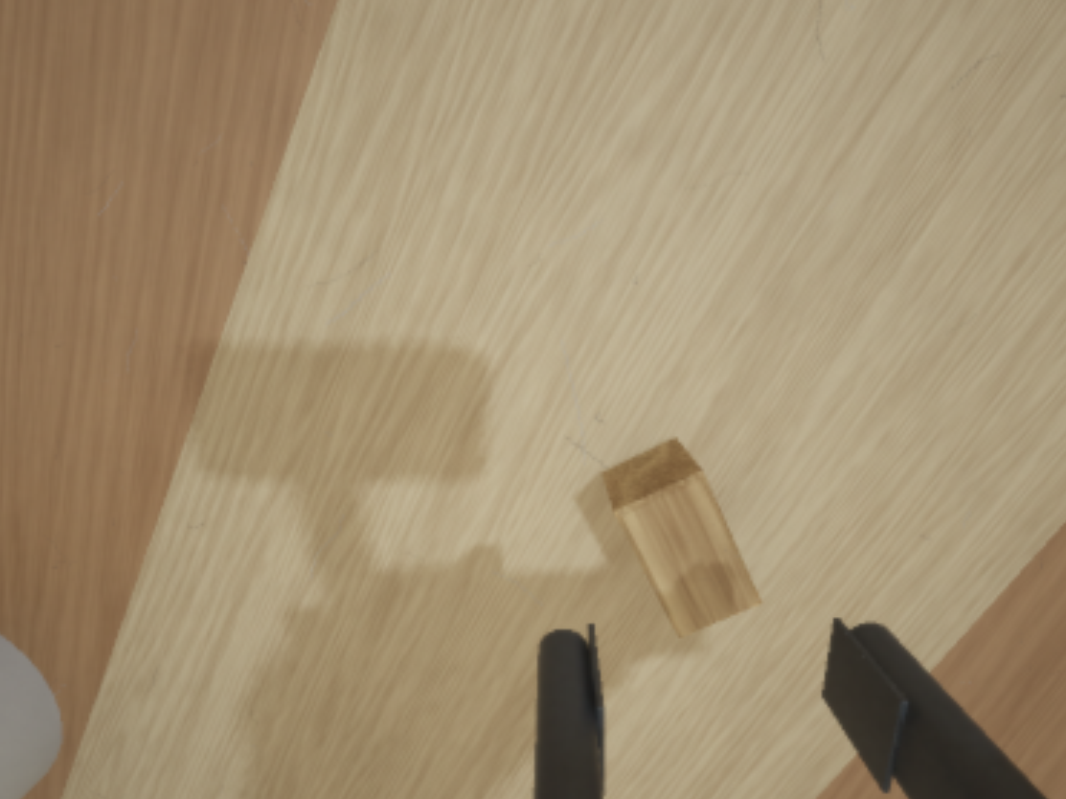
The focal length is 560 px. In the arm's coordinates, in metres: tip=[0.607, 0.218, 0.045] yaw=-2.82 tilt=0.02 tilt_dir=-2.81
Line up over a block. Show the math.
Block: pixel (679, 538)
Where the gripper would land: (661, 549)
Gap right in the picture ≈ 0.004 m
Gap up in the picture ≈ 0.003 m
Picture right, in the arm's axes = (cos(yaw), sin(yaw)) = (cos(-2.82), sin(-2.82)) = (-0.949, -0.316)
Picture up, in the arm's axes = (-sin(yaw), cos(yaw)) = (0.316, -0.949)
Move = gap right * picture right + gap up * picture up = 0.004 * (-0.949, -0.316) + 0.003 * (0.316, -0.949) = (-0.003, -0.004) m
Goal = tip + move = (0.607, 0.218) + (-0.003, -0.004) = (0.604, 0.214) m
Distance to move = sqrt((-0.003)^2 + (-0.004)^2) = 0.005 m
Already lined up (within 0.02 m)? 0.005 < 0.02, so yes
